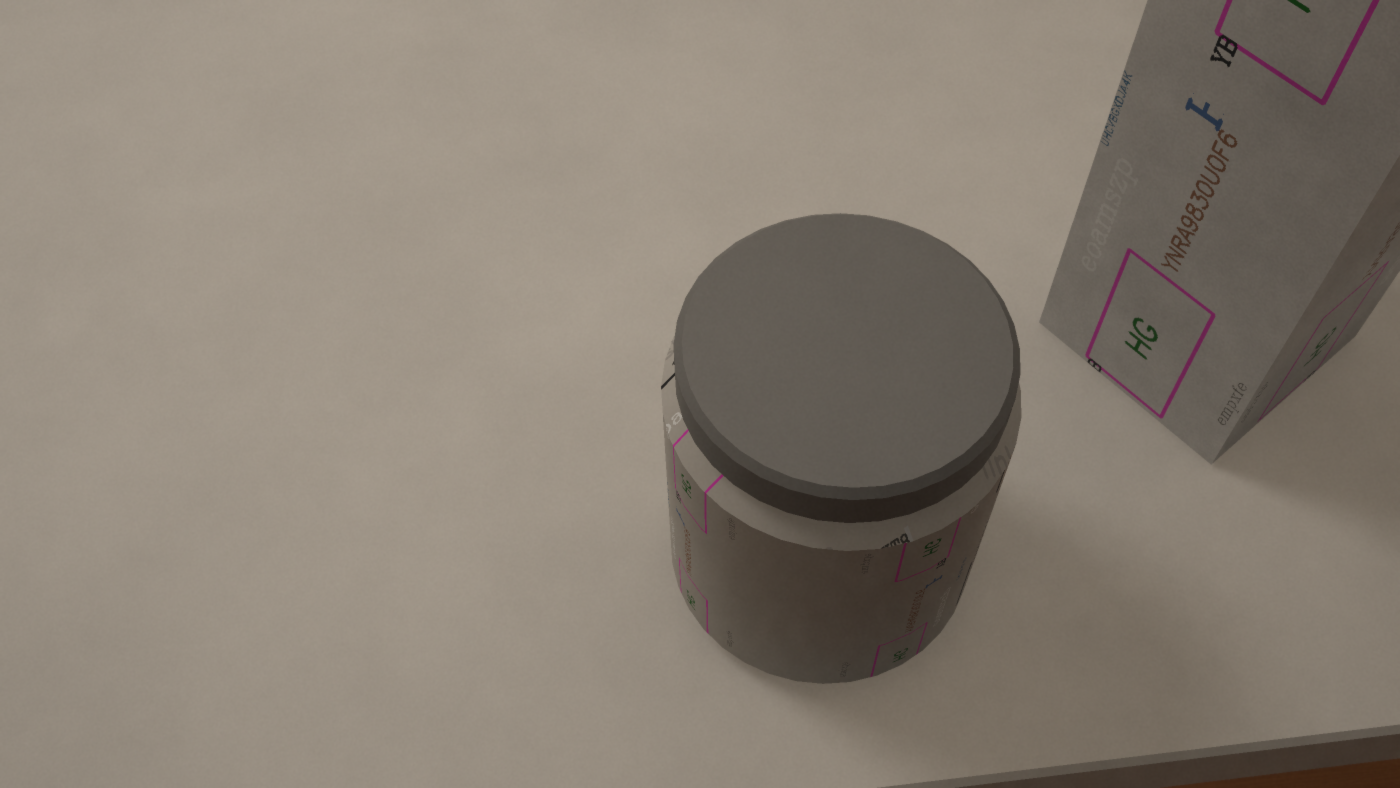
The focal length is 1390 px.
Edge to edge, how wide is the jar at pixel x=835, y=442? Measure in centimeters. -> ~8 cm
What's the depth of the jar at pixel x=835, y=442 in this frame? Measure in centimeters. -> ~31 cm
